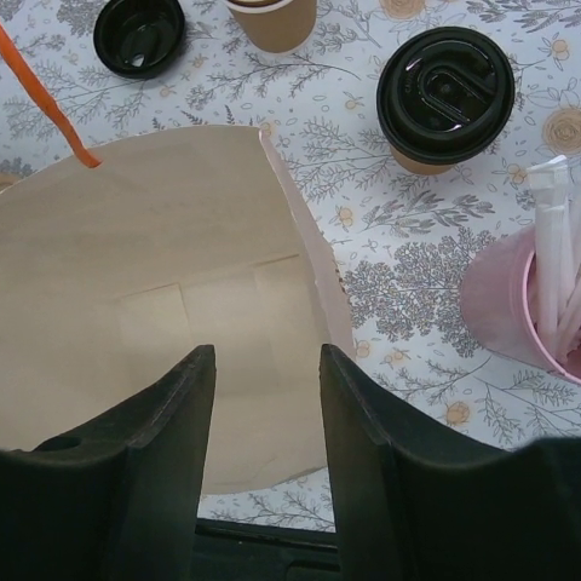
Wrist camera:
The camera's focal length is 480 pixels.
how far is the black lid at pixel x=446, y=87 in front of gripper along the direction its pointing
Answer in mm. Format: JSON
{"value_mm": 219}
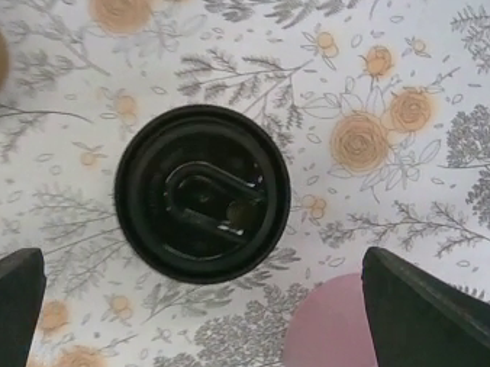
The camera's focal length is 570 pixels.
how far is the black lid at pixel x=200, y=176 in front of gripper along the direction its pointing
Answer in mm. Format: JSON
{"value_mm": 100}
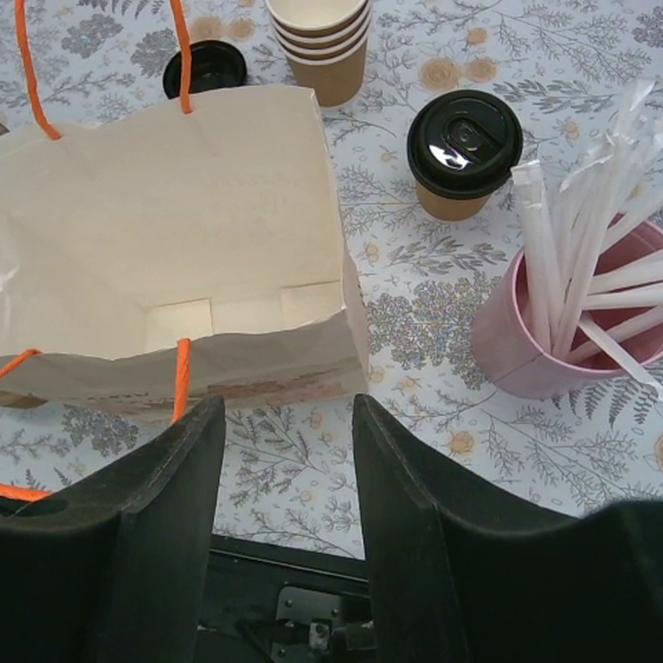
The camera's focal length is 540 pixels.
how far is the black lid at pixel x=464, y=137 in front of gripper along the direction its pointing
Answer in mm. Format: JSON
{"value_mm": 304}
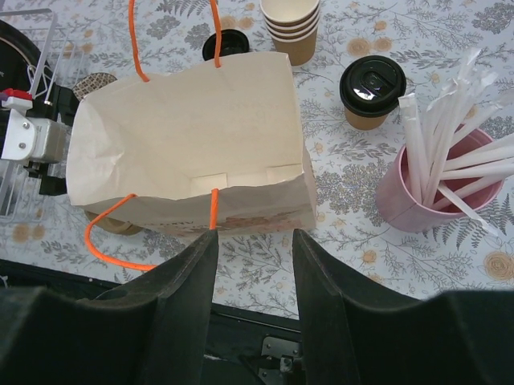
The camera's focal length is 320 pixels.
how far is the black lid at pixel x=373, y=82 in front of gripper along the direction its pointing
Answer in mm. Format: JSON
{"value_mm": 310}
